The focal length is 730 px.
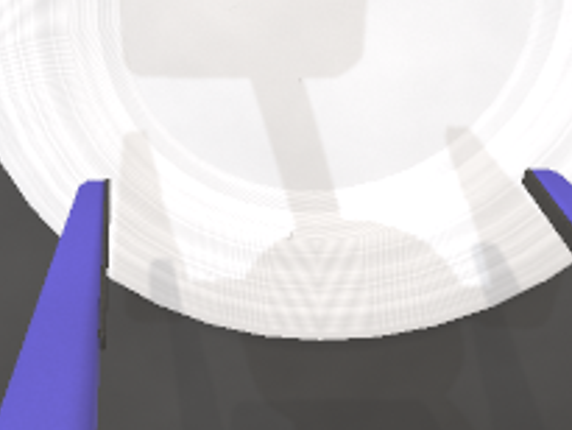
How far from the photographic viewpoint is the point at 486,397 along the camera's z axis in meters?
0.32

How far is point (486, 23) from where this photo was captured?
231 mm

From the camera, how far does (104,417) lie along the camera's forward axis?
0.31m

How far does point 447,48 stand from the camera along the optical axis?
23.4 centimetres

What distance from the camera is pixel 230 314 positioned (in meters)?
0.26

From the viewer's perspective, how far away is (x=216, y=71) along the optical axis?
0.23 metres

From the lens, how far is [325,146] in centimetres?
24.8
